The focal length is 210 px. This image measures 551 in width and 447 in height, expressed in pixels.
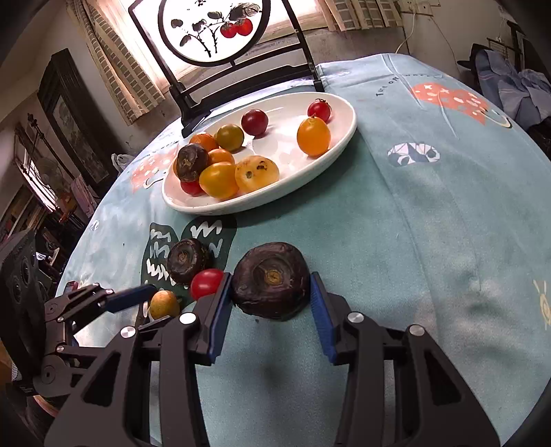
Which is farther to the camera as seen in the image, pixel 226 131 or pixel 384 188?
pixel 226 131

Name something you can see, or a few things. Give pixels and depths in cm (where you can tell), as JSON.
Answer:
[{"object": "worktop", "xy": [413, 240], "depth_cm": 11.7}, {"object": "dark water chestnut", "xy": [270, 287]}]

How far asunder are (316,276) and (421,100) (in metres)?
0.278

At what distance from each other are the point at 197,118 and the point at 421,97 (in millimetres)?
530

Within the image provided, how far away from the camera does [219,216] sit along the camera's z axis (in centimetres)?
21.0

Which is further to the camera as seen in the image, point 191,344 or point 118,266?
point 118,266

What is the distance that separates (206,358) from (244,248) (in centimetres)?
11.3

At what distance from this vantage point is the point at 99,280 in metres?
0.241

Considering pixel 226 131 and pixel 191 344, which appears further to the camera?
pixel 226 131

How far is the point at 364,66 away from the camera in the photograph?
38.1 cm

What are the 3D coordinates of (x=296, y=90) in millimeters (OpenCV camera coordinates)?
(51, -296, 398)

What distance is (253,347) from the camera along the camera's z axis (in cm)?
11.8

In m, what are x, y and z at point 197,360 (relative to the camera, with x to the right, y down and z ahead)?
(-0.027, 0.049, 0.061)

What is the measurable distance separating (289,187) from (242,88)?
0.413 m

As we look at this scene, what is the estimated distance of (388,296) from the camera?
0.105 metres

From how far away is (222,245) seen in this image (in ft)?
0.591

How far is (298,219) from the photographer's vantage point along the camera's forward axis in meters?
0.170

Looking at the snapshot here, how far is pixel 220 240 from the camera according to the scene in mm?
183
